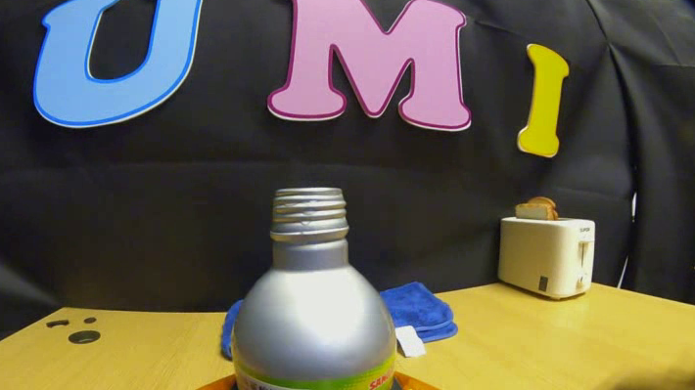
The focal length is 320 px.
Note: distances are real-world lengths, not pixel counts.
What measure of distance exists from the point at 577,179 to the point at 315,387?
0.81m

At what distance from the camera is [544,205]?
0.54m

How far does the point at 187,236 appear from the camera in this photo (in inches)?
15.99

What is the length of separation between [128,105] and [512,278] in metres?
0.78

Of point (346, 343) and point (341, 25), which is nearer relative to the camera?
point (346, 343)

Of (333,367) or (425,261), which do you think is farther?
(425,261)

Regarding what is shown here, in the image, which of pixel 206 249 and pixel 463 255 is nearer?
pixel 206 249

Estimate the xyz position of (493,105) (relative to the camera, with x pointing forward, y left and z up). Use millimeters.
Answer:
(539, -288, 207)

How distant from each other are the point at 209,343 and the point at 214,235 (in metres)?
0.18

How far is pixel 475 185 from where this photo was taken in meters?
0.55

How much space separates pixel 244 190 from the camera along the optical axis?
42.4 cm

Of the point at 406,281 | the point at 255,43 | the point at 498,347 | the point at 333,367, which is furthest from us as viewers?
the point at 406,281

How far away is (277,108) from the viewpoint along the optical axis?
16.50 inches

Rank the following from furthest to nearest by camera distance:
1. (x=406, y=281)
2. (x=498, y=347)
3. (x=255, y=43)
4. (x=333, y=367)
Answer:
(x=406, y=281) → (x=255, y=43) → (x=498, y=347) → (x=333, y=367)

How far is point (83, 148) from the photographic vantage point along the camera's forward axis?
33.4 cm

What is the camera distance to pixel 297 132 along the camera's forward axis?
43.7 centimetres

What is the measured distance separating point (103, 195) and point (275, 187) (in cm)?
26.9

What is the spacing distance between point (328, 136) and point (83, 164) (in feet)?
1.25

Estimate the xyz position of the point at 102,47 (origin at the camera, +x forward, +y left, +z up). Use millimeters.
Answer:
(309, 357, 278)

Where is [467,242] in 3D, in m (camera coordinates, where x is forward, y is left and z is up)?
(0.569, -0.236, -0.100)

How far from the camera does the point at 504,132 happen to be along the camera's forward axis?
555 mm

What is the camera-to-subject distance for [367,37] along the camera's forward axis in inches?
17.65

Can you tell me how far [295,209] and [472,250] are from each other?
1.829ft
